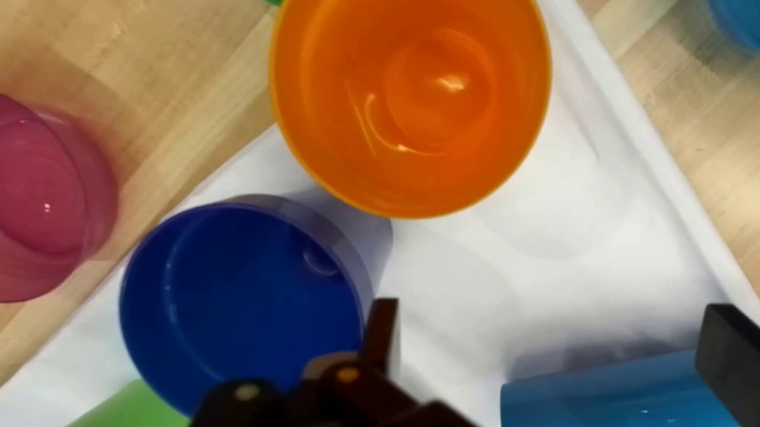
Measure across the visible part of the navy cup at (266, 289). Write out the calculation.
Physical size ~ 9.0 cm
Opposite edges: (122, 332), (362, 261)
Size in pixels = sqrt((362 - 122)**2 + (332 - 261)**2) = 250 px
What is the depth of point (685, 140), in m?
0.32
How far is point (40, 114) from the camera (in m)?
0.30
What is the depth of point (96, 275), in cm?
35.7
